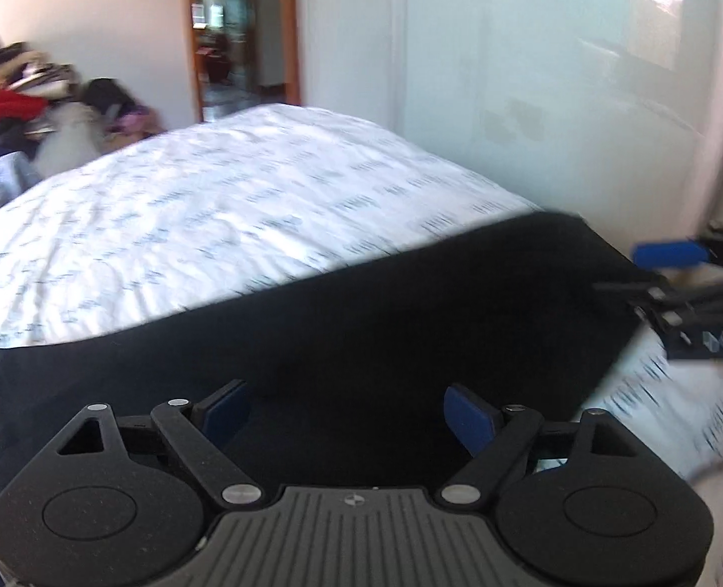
Farther one, the surface at (572,55) or the surface at (425,262)?
the surface at (572,55)
How much farther than the surface at (400,576) is the surface at (196,10) from the camera?
about 166.7 centimeters
need distance the surface at (196,10) to the surface at (400,576)
about 273.1 centimeters
Seen from the camera, which is farther off, the surface at (230,328) or the surface at (400,73)?
the surface at (400,73)
What's the straight distance from the surface at (572,55) over to the surface at (400,73)?
about 49.0 centimeters
What's the camera's distance to the surface at (444,320)?
about 21.1 centimeters
